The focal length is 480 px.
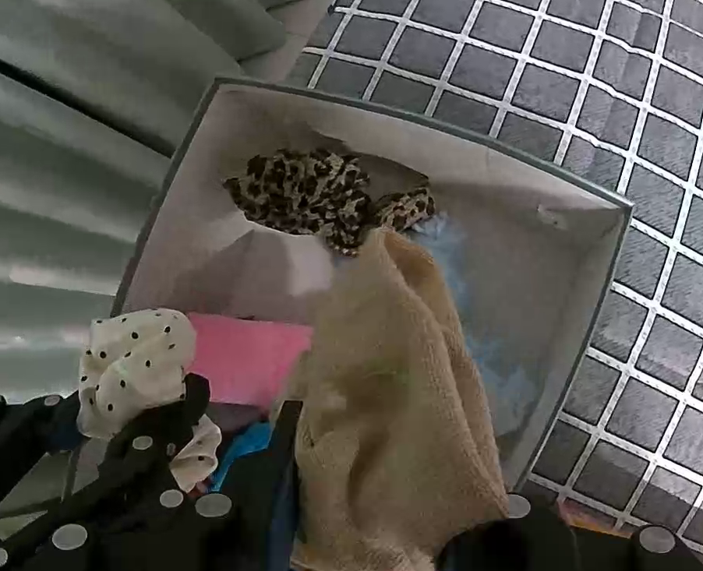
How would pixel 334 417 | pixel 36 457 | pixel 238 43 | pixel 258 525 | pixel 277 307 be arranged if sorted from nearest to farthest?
pixel 258 525, pixel 334 417, pixel 36 457, pixel 277 307, pixel 238 43

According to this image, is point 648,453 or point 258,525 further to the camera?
point 648,453

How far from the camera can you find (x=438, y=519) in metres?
0.082

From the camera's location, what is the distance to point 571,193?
175 millimetres

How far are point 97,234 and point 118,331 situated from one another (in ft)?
2.533

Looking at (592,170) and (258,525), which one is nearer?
(258,525)

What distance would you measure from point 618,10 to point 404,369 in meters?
0.307

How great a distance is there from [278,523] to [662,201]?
265 mm

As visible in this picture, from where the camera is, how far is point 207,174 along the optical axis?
0.244 m

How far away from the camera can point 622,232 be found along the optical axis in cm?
15.8

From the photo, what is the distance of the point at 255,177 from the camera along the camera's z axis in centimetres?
22.9

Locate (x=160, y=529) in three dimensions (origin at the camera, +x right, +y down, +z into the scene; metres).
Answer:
(-0.034, 0.043, 0.073)

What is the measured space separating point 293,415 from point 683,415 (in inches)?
9.25

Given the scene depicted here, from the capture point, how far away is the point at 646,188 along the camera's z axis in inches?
9.39

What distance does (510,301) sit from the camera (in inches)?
10.04

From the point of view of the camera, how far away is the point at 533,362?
24.8 centimetres

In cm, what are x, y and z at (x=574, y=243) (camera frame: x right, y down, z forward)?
(11.8, -2.3, 23.5)

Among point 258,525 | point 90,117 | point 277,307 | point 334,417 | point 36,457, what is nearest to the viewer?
point 258,525

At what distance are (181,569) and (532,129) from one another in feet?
0.910

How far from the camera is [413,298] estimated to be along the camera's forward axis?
0.311 feet

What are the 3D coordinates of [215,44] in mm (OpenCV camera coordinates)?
(-255, -449, 790)

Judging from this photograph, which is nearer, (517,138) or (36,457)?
(36,457)

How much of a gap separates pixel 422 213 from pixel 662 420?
0.181m
